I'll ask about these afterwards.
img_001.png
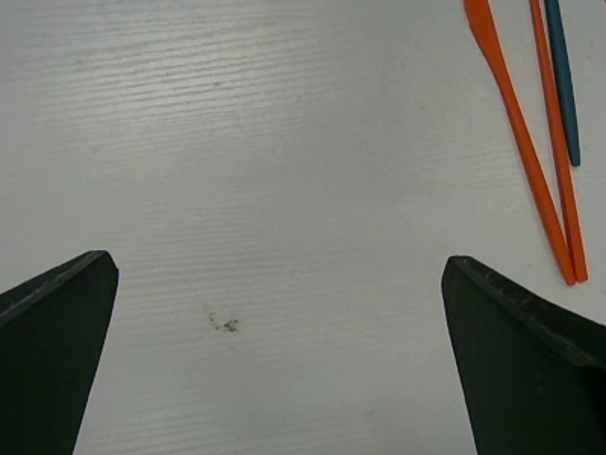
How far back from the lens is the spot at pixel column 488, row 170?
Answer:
32.2 centimeters
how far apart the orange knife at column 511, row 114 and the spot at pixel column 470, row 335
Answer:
22.3 centimeters
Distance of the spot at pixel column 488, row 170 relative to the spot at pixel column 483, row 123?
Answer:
2.6 centimeters
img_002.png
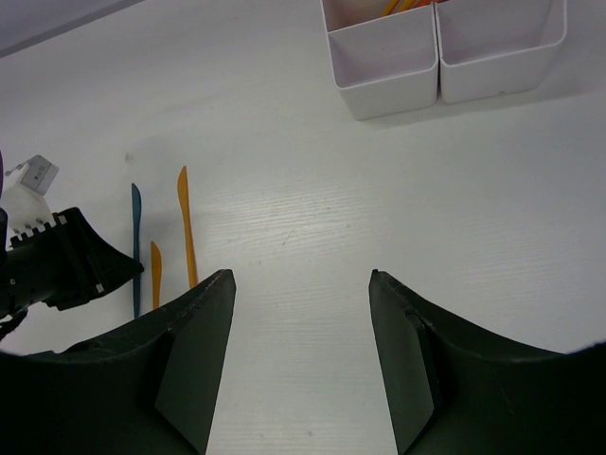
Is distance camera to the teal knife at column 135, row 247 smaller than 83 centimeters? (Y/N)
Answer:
Y
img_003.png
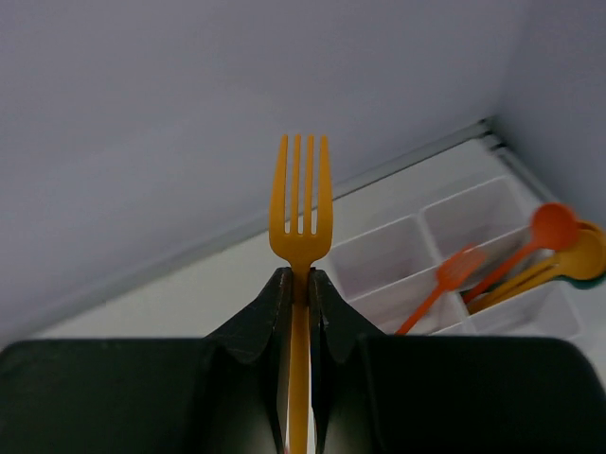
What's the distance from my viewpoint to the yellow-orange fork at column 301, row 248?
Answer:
13.5 centimeters
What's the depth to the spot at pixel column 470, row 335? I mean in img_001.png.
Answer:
13.0 centimeters
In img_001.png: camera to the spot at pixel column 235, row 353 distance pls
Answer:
31.3 centimeters
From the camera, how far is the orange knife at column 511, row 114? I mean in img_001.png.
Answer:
32.2 centimeters
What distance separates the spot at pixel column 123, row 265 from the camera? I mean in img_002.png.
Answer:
44.2 centimeters
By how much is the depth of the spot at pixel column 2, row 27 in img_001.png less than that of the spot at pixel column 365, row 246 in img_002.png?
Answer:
7.4 centimeters
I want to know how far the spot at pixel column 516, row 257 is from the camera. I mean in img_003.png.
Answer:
35.4 centimeters
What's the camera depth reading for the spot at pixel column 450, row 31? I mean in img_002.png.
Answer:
33.9 centimeters
